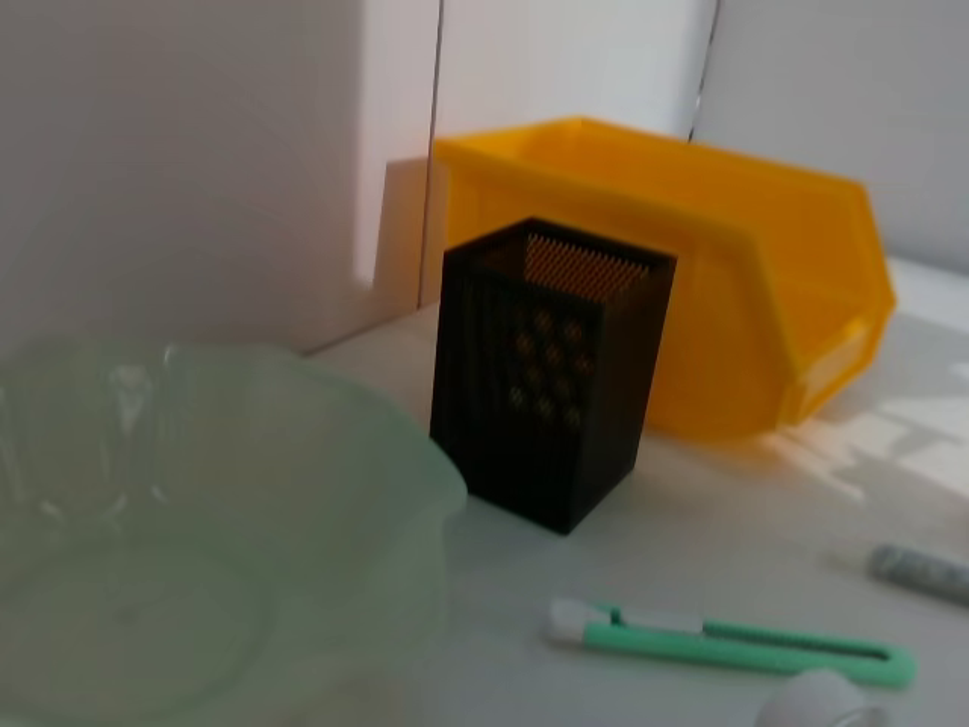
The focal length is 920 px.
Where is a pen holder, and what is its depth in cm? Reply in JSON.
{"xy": [554, 371], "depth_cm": 35.0}
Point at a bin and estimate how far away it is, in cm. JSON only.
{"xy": [729, 302], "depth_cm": 40.8}
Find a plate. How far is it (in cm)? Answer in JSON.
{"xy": [182, 561], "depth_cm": 33.6}
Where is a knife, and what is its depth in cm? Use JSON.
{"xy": [744, 644], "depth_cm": 31.7}
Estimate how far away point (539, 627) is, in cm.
32.7
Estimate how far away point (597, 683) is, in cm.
30.6
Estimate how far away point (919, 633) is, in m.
0.345
